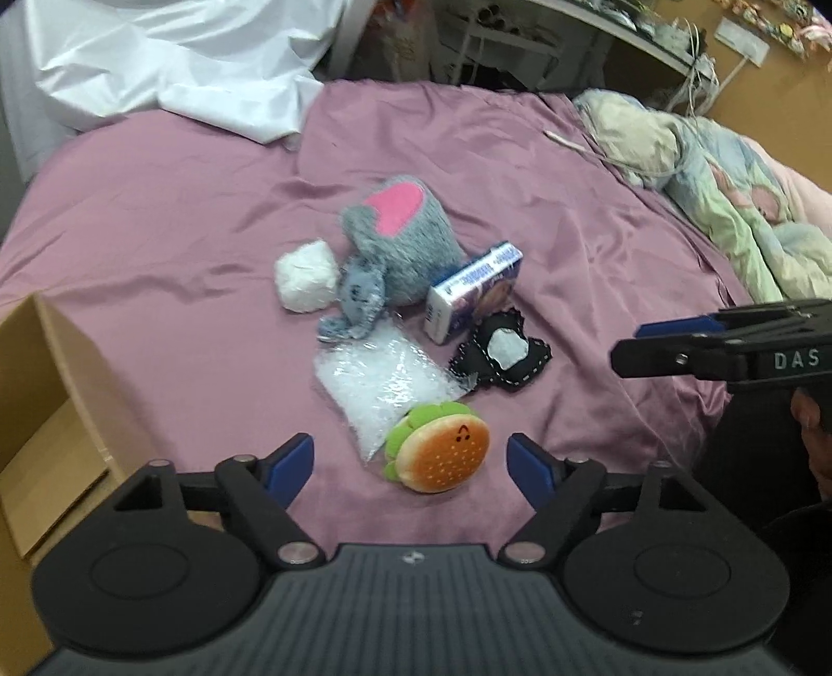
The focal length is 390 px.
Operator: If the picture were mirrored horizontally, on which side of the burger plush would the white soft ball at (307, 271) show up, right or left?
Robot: right
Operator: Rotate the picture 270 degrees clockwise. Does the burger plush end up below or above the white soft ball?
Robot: above
